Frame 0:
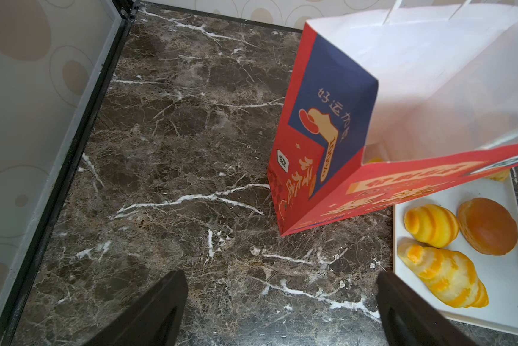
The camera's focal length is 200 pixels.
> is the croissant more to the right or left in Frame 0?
right
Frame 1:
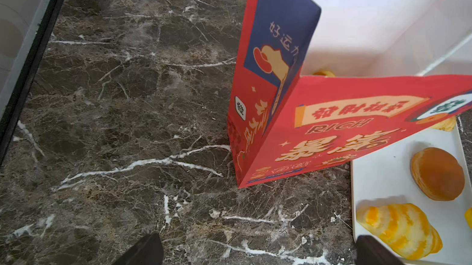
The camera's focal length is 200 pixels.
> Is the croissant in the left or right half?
right
